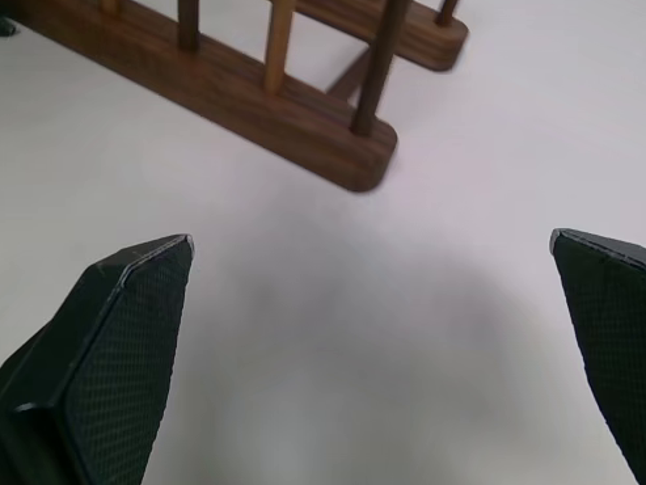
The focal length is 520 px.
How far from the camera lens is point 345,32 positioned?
0.880 ft

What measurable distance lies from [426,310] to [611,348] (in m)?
0.08

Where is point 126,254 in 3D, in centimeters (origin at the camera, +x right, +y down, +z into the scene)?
(-3.1, 0.2, 8.2)

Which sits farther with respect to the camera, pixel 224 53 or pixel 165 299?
pixel 224 53

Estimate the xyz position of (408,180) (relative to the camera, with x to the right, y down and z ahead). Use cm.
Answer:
(3.3, -2.5, 20.2)

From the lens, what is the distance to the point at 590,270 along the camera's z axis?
0.09 metres

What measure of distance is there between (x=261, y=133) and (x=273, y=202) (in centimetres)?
3.0

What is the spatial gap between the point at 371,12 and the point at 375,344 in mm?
180

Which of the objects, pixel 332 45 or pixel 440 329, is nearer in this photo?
pixel 440 329

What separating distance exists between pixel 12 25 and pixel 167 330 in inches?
7.52

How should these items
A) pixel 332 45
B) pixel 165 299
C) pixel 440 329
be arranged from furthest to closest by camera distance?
pixel 332 45 > pixel 440 329 > pixel 165 299

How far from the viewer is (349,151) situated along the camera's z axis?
18.2 cm

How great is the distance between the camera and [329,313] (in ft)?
0.50

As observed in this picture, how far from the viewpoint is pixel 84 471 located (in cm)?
6.2

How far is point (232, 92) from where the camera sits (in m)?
0.19

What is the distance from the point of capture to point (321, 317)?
0.500ft

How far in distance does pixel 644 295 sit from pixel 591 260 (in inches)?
0.56

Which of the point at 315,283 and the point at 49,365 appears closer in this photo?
the point at 49,365

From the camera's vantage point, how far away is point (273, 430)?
5.14 inches

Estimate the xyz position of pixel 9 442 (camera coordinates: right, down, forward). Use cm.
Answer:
(-3.4, 2.2, 5.6)

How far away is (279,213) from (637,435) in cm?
12.5

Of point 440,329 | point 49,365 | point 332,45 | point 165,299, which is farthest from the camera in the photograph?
point 332,45

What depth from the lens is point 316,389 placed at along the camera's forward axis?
139mm
